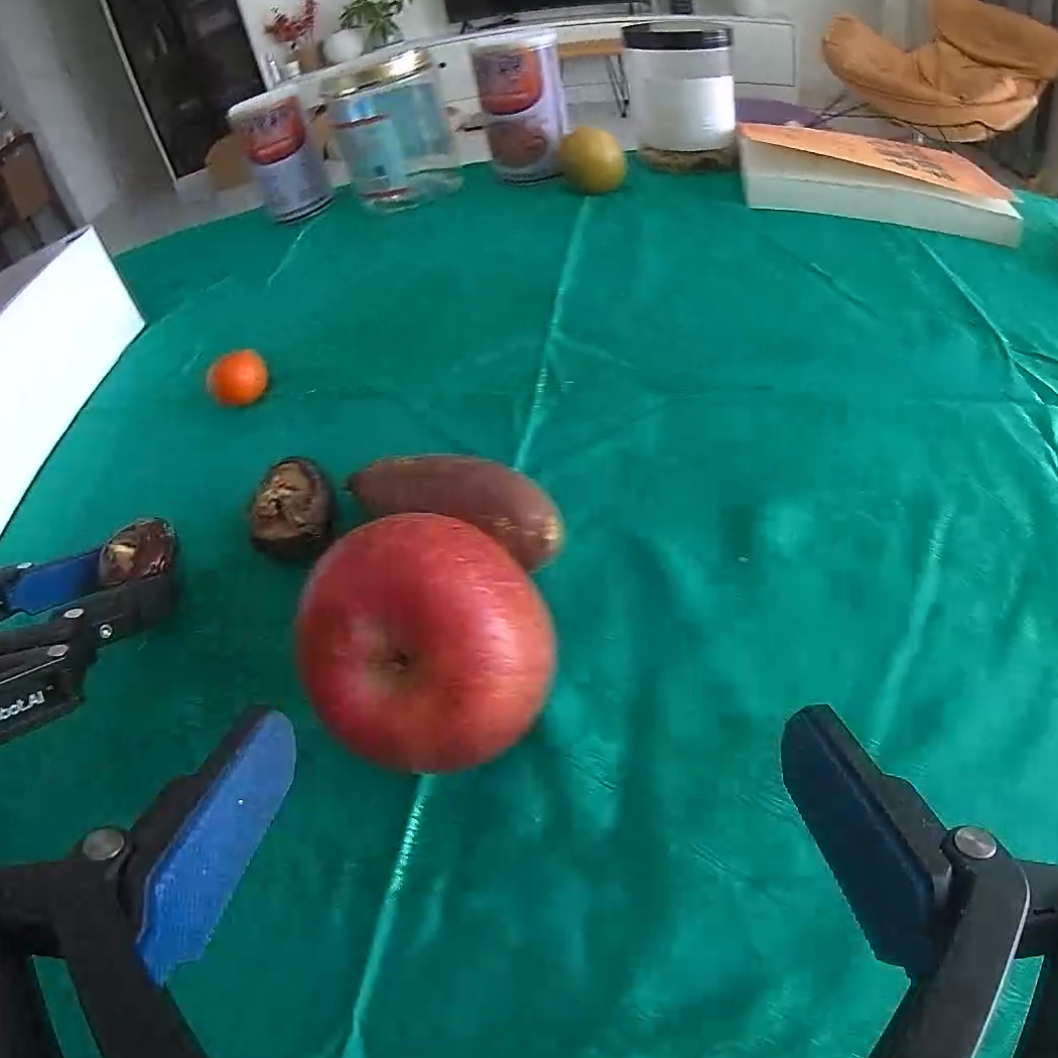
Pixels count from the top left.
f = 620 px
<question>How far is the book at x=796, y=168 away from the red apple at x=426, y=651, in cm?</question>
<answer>Roughly 39.5 centimetres.</answer>
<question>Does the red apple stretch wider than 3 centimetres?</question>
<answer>Yes.</answer>
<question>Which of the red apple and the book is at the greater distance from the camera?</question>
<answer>The book.</answer>
